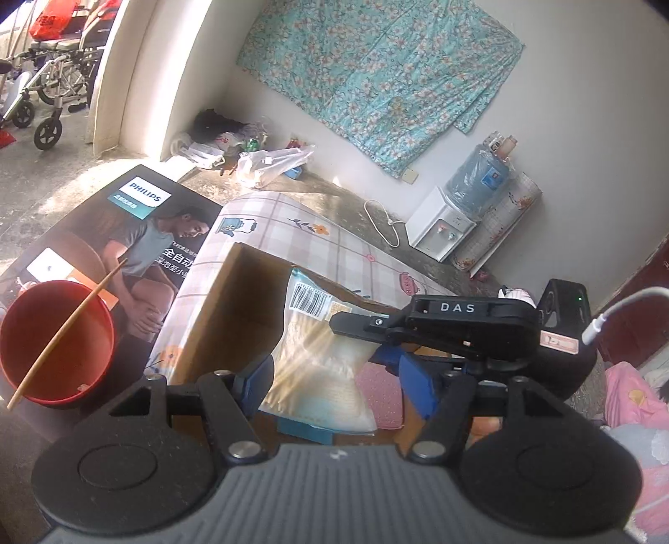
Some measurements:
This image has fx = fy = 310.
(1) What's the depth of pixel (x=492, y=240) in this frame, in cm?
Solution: 184.6 centimeters
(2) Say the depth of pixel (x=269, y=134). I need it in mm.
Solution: 1698 millimeters
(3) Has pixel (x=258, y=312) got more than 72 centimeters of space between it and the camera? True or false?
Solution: false
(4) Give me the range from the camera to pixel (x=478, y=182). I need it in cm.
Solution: 155.7 centimeters
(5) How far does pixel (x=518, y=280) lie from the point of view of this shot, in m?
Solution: 2.209 meters
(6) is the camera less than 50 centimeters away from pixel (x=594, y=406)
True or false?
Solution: false
